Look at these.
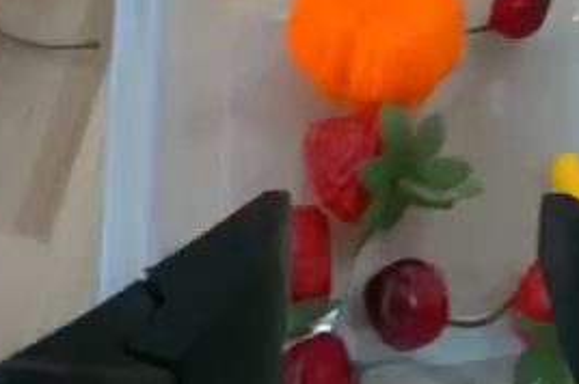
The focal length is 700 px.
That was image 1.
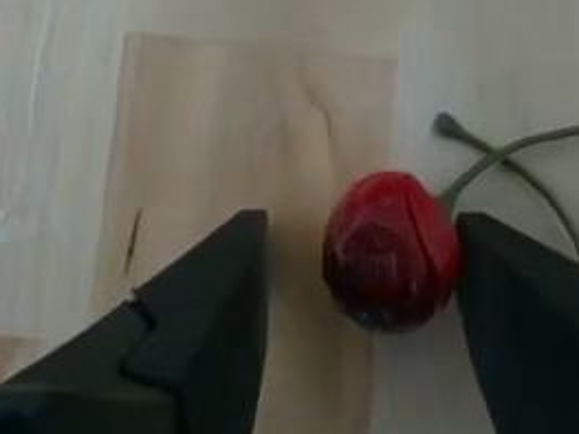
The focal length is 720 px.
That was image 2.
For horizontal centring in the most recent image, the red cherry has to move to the left.
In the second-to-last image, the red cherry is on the right.
